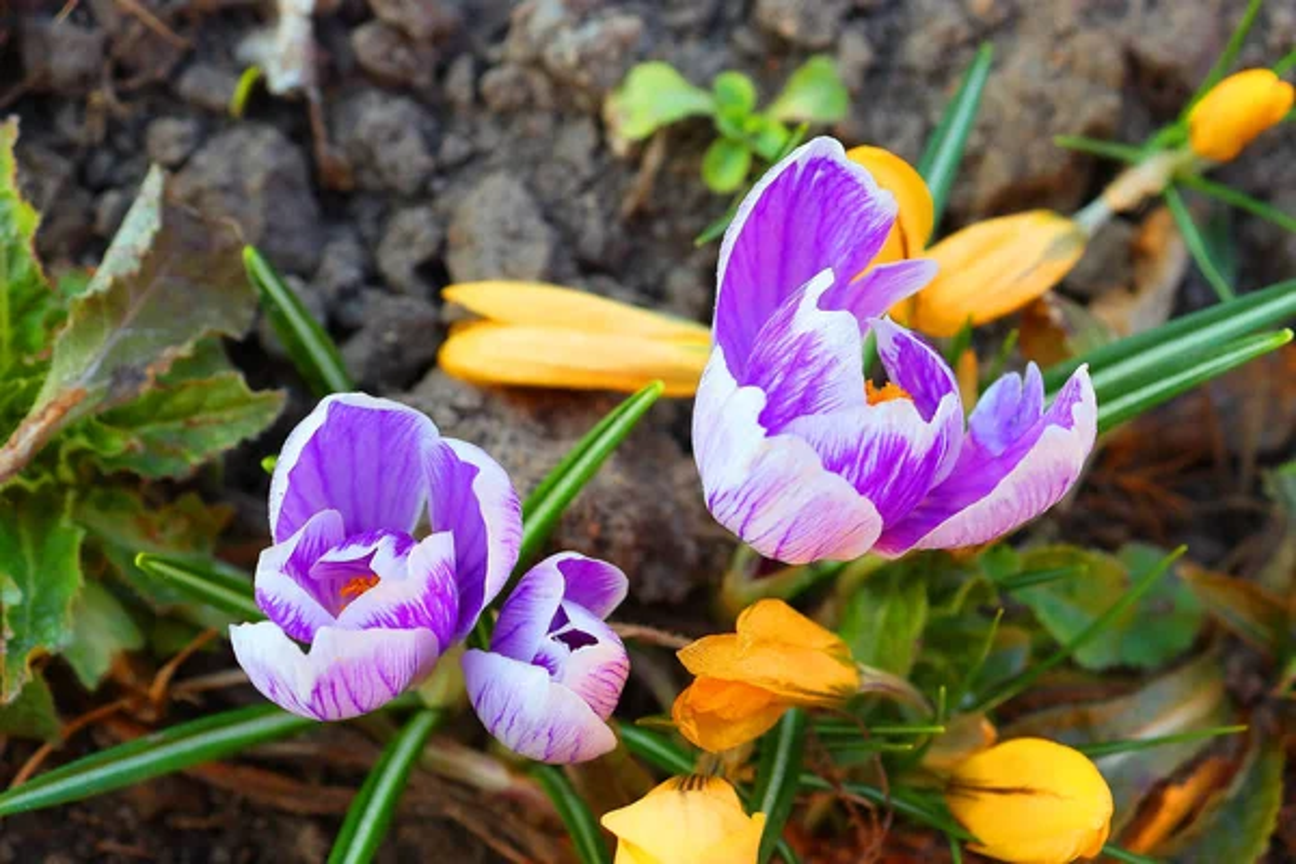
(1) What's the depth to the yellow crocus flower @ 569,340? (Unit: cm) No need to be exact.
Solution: 32
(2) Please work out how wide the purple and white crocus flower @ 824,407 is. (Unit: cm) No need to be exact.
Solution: 5
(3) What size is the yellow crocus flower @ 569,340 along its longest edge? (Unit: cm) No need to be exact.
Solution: 4
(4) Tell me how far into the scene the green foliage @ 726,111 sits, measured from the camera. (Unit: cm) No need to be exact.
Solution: 36
